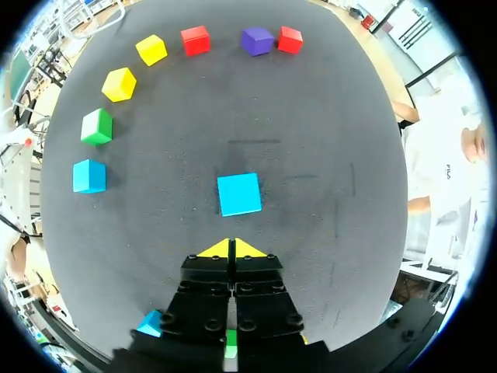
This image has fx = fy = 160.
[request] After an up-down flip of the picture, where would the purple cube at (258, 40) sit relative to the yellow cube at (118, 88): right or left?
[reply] right
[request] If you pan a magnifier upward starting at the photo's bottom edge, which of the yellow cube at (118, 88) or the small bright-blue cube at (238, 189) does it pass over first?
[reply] the small bright-blue cube
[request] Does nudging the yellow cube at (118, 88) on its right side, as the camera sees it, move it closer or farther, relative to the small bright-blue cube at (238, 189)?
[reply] farther
